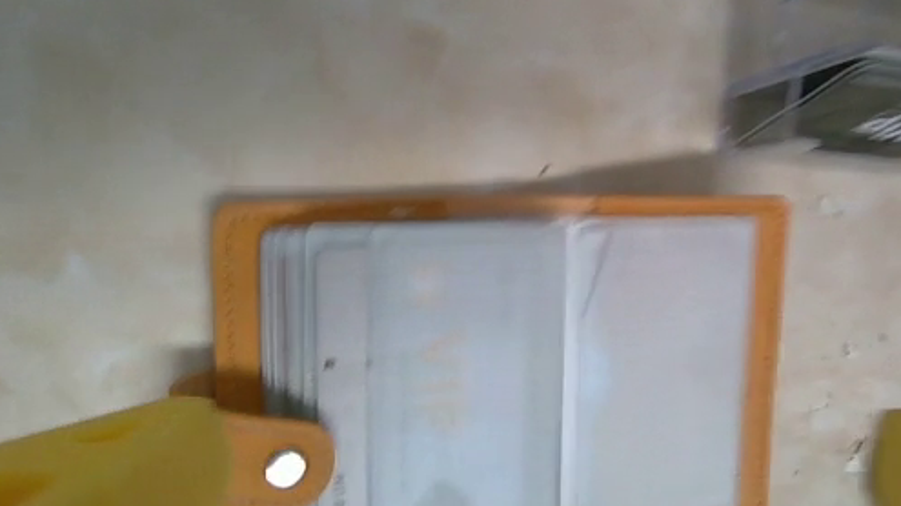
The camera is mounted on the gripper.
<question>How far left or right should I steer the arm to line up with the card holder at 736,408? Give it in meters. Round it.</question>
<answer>right: 0.06 meters</answer>
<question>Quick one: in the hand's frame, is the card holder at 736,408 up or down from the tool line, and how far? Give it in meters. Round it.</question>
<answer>down: 0.09 meters</answer>
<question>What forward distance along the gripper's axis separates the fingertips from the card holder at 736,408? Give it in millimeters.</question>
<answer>101 millimeters</answer>
